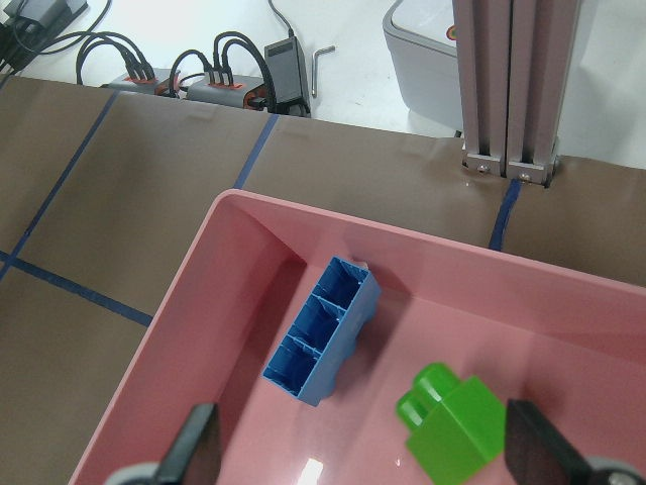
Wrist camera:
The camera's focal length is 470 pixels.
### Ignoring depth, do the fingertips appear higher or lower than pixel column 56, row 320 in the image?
The fingertips are lower in the image.

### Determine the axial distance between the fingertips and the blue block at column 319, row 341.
About 17.4 centimeters along the axis.

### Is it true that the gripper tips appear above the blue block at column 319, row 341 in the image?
No.

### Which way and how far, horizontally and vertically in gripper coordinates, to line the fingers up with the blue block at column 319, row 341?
It's 1.6 centimeters left and 3.2 centimeters down.

